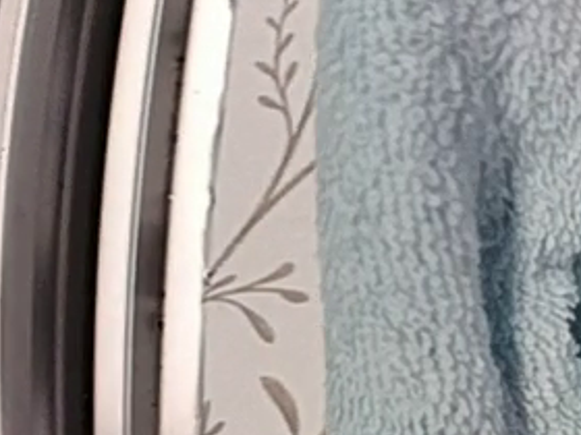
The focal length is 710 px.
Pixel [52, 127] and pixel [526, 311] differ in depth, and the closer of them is pixel [526, 311].
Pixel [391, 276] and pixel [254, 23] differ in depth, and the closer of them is pixel [391, 276].
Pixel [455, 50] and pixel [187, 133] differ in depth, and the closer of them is pixel [455, 50].
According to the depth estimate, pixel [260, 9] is 4.6 inches from the camera.
